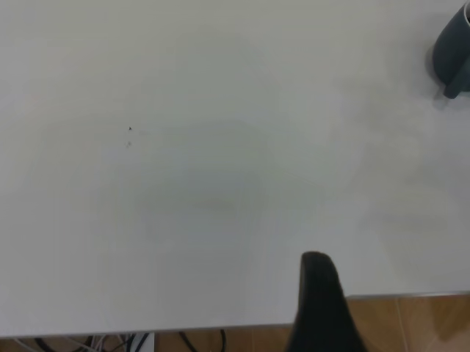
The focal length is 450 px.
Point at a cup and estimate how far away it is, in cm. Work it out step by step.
Location: (452, 52)
Edges: (450, 20), (450, 98)
Size in pixels = 98 − 20 = 78 px
True size ≈ 9.2 cm
Distance = focal length × true size / size in pixels = 450 × 9.2 / 78 = 53.1 cm
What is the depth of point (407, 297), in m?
0.471
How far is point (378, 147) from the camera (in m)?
0.532
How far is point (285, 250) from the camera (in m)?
0.479
